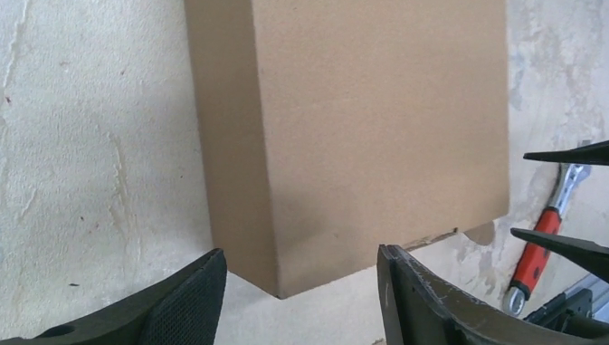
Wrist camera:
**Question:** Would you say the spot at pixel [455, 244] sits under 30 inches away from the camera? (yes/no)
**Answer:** yes

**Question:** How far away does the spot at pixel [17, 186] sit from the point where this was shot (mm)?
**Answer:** 157 millimeters

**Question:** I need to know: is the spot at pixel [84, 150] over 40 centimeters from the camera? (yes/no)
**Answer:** no

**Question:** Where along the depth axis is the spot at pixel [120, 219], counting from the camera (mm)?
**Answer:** 179 millimeters

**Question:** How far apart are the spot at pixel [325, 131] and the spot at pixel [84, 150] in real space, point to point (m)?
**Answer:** 0.102 meters

